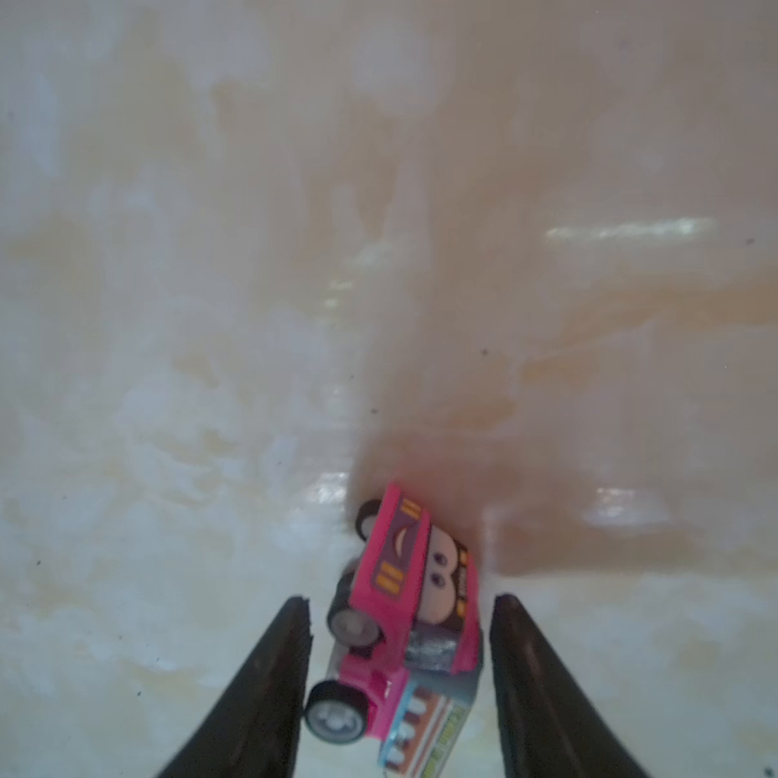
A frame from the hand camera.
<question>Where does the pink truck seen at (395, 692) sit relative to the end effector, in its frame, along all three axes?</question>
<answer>right 0.000 meters, down 0.004 meters, back 0.012 meters</answer>
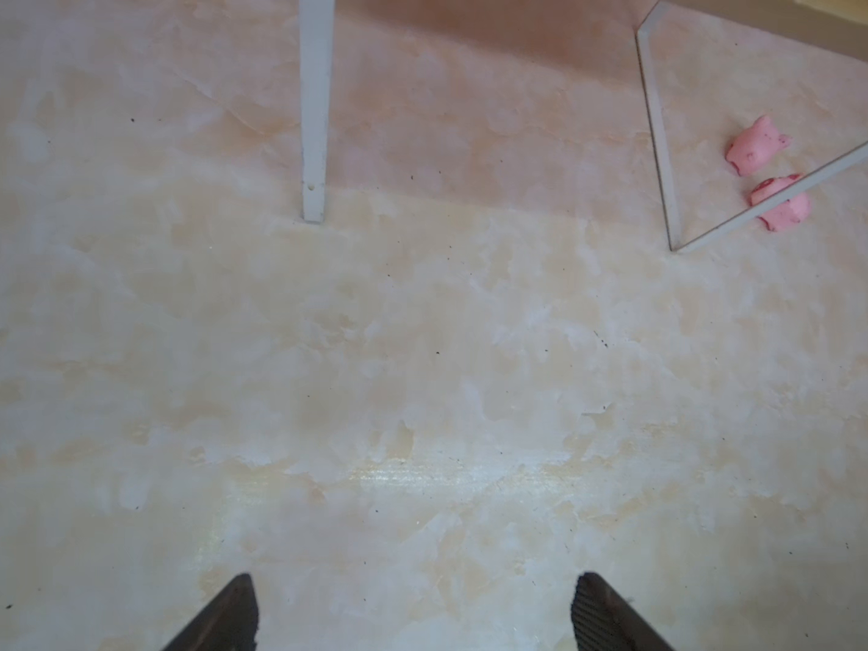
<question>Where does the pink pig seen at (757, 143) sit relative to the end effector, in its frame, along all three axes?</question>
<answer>right 0.294 meters, up 0.083 meters, forward 0.322 meters</answer>
